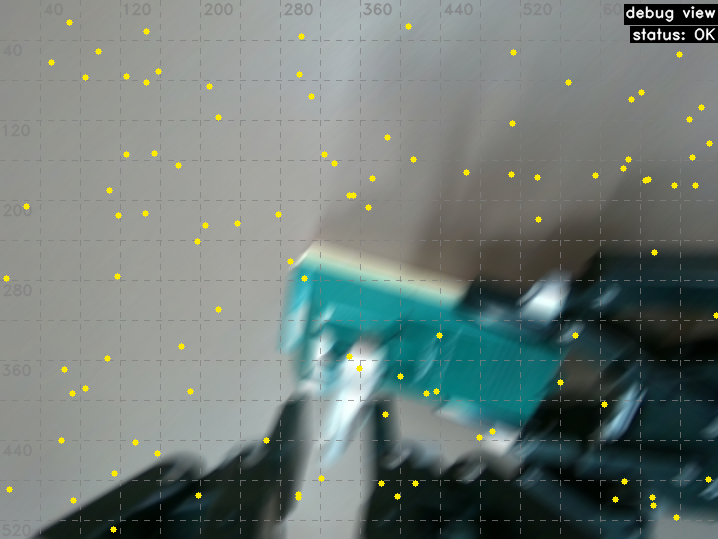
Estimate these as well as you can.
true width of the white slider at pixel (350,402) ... 1.2 cm
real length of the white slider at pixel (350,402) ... 4.7 cm
